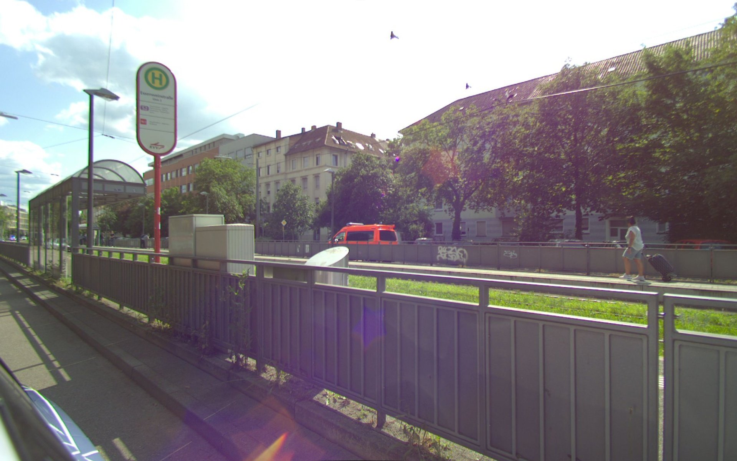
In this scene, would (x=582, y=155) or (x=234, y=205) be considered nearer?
(x=582, y=155)

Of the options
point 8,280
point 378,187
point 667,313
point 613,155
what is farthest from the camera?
point 378,187

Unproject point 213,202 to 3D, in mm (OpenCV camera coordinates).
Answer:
(-17931, -3119, 46148)

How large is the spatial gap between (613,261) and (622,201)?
1096 centimetres

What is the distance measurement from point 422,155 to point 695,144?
15208 millimetres

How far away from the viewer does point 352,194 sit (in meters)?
32.2

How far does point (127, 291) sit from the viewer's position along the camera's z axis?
6.02 metres

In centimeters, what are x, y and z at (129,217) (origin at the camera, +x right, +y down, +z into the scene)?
(-4549, -229, 7484)

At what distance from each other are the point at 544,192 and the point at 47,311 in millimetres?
22182

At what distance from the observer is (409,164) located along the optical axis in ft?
92.4

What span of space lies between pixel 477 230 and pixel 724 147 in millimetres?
25001

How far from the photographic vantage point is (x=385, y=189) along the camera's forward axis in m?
33.0

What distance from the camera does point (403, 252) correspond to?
16.6 m

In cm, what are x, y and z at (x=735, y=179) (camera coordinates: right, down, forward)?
(1459, -190, 1499)

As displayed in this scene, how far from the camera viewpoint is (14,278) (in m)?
13.1

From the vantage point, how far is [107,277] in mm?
6721

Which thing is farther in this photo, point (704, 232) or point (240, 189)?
point (240, 189)

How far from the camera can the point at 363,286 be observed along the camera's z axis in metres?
11.2

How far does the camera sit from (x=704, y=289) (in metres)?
8.12

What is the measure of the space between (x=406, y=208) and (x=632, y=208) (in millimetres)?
15794

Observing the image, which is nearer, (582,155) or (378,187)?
(582,155)

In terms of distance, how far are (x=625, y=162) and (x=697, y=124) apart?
3.10 m

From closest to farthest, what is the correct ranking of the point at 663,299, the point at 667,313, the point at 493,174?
the point at 667,313 → the point at 663,299 → the point at 493,174
